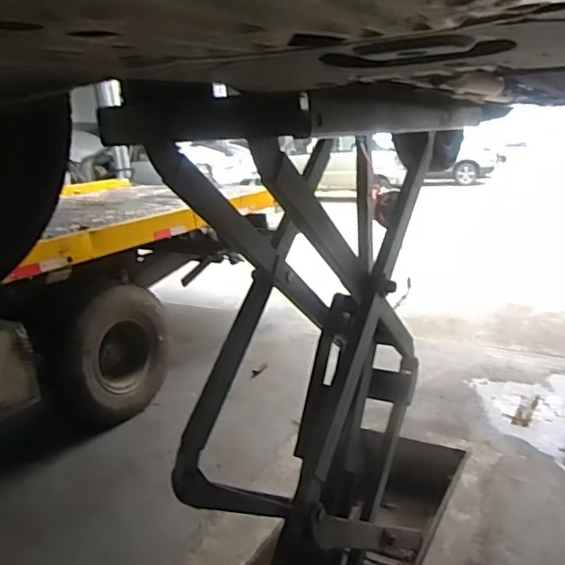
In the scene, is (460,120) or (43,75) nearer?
(43,75)

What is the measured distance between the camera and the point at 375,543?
5.845 feet

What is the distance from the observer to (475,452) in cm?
259.9

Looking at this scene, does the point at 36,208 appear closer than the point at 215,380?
Yes

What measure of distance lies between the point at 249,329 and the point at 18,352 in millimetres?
1383

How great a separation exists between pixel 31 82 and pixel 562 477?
2.625 m

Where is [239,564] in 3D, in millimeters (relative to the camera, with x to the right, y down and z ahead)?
(-169, 1112, 2081)

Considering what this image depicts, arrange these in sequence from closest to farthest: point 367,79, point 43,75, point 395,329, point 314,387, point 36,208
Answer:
1. point 43,75
2. point 367,79
3. point 36,208
4. point 314,387
5. point 395,329

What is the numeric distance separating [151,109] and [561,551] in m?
2.155

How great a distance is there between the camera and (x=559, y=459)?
8.246ft

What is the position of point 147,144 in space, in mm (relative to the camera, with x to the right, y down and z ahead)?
(-306, -312, 1313)

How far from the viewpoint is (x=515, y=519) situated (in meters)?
2.241

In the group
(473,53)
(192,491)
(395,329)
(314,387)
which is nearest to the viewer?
(473,53)

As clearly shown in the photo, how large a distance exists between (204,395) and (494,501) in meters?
1.505

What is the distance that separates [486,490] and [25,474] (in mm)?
2125

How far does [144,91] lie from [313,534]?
1.098 meters

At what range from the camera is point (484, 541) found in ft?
6.686

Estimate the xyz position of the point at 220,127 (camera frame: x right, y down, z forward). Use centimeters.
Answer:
(-13.7, -34.6, 128.2)

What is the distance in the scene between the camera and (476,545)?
2.050 m

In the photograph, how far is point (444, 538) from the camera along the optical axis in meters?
2.146

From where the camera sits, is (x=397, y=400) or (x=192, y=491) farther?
(x=397, y=400)

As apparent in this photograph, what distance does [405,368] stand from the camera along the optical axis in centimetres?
211.8

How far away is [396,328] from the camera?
82.62 inches
